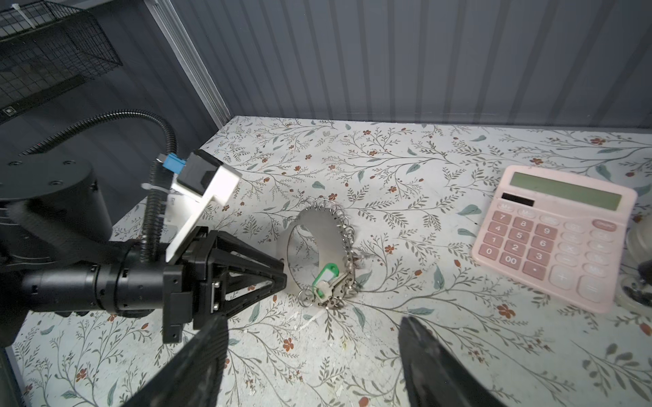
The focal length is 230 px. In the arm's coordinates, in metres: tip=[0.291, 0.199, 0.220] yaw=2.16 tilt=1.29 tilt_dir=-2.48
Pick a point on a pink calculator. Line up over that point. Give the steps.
Pink calculator: pixel (551, 236)
Where the gripper would land: (363, 403)
Offset right in the image ≈ 0.243 m
Offset up in the image ≈ 0.126 m
Image right, in the arm's axes = (cos(yaw), sin(yaw)) = (cos(2.16), sin(2.16)) = (-0.556, 0.831)
Image up, in the arm's axes = (-sin(yaw), cos(yaw)) = (-0.831, -0.556)
Move = offset right × image right + offset up × image up = 0.243 × (-0.556, 0.831) + 0.126 × (-0.831, -0.556) = (-0.240, 0.132) m
Goal = tip + move = (0.291, 0.199) + (-0.240, 0.132) = (0.051, 0.331) m
Length of the move = √((-0.240)² + 0.132²) = 0.274 m
Lined up before the move (within 0.02 m)? 0.274 ≥ 0.02, so no
